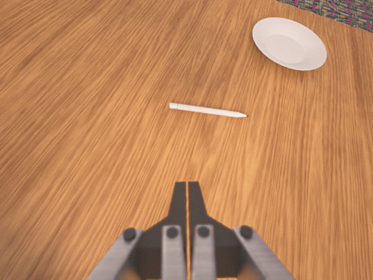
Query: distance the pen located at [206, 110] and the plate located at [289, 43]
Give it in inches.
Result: 10
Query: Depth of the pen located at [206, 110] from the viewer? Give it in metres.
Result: 0.24
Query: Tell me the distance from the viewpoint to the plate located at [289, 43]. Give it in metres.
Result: 0.33
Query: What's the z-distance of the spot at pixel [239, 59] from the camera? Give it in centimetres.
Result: 30
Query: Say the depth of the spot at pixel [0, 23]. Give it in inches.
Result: 11
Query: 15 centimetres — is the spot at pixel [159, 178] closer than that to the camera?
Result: nope
